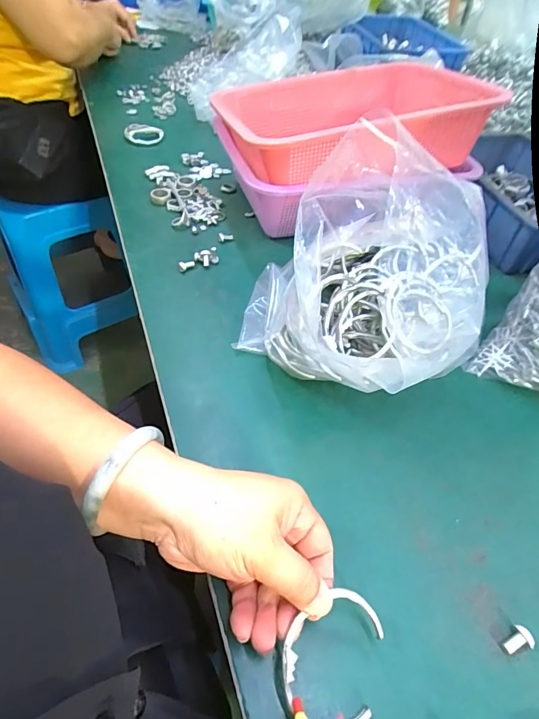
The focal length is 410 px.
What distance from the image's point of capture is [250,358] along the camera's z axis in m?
0.38

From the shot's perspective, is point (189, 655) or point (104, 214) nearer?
point (189, 655)

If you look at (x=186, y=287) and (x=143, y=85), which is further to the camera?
(x=143, y=85)

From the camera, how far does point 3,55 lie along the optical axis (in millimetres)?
755

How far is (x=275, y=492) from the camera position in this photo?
0.23 meters

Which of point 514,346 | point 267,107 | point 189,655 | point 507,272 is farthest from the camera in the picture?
point 267,107

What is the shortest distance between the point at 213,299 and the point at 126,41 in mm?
960

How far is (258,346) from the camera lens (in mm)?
386

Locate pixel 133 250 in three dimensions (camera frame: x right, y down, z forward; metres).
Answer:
(-0.156, -0.124, 0.466)

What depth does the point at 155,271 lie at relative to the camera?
446 millimetres

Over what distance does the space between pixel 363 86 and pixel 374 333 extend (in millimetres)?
431

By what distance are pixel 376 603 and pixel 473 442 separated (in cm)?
16.0

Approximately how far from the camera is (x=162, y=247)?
476mm

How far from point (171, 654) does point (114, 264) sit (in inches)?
54.29

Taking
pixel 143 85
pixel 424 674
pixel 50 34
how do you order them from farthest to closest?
pixel 143 85, pixel 50 34, pixel 424 674

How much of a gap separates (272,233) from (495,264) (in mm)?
279

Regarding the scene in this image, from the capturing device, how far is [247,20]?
2.517 ft

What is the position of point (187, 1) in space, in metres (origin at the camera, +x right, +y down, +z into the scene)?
(-0.226, -0.982, 1.122)

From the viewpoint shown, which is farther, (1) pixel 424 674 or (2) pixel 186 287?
(2) pixel 186 287

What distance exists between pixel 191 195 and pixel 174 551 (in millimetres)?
467

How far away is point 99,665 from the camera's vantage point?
5.98 inches

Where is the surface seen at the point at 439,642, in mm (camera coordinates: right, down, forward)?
(102, 170, 245)

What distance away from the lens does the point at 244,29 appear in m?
0.77
